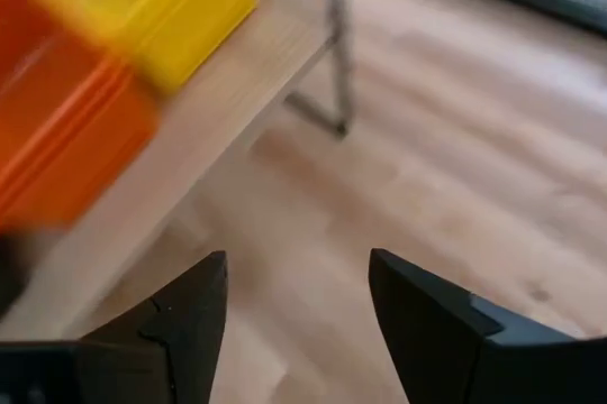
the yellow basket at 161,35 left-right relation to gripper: Left
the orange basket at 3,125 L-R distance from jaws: 8.1 inches to the left
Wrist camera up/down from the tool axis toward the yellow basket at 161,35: Up
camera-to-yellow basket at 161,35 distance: 8.0 inches
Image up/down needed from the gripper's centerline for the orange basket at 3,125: Up
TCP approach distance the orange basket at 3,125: 7.0 inches
